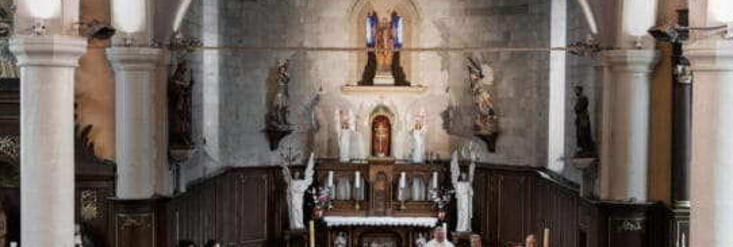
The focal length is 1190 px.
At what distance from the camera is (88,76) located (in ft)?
57.8

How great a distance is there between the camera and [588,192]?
1786 cm

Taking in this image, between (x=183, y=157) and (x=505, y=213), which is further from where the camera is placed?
(x=505, y=213)

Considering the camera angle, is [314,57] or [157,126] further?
[314,57]

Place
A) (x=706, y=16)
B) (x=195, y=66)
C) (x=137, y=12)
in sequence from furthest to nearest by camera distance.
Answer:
(x=195, y=66) > (x=137, y=12) > (x=706, y=16)

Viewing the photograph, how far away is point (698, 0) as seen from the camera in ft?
34.7

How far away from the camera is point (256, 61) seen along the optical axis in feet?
80.4

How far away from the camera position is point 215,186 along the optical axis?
22165 mm

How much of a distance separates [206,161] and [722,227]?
1346cm

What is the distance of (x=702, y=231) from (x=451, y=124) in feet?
48.1

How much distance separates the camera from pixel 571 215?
63.5ft

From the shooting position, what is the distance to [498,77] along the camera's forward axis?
2433cm

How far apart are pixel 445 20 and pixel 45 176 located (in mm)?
14725

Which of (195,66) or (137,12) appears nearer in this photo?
(137,12)

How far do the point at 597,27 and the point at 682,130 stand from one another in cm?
206

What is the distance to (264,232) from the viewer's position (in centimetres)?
2413

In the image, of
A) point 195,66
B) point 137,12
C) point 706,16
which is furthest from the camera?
point 195,66

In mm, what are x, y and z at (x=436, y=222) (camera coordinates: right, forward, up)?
(1374, 23330, -1947)

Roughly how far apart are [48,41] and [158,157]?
6803 millimetres

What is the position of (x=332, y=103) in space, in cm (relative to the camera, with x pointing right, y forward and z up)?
(-74, 2553, 44)

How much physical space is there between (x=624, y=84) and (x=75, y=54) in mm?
7996

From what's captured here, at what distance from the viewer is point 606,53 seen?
16493 mm

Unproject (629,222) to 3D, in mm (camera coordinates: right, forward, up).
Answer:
(3663, 16396, -1374)
